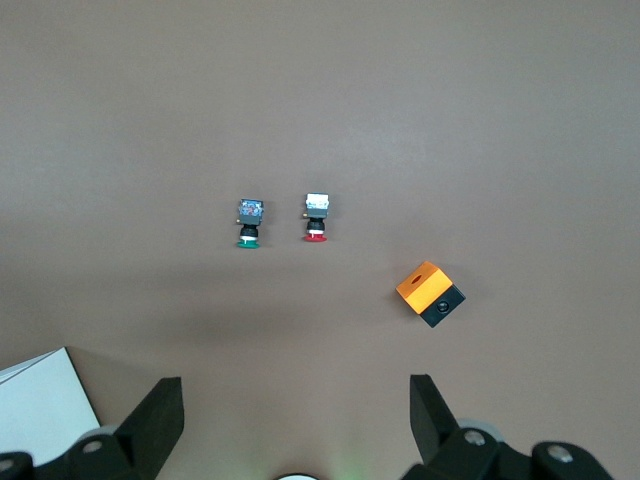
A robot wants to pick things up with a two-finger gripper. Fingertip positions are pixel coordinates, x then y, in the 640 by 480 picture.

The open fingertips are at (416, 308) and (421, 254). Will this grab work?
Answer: No

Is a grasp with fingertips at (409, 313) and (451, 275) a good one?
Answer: Yes

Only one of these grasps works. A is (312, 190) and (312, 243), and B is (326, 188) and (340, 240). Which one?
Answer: A

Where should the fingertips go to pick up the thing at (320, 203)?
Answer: [[302, 217], [332, 217]]

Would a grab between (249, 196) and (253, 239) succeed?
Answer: No

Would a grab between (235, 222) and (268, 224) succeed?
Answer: Yes

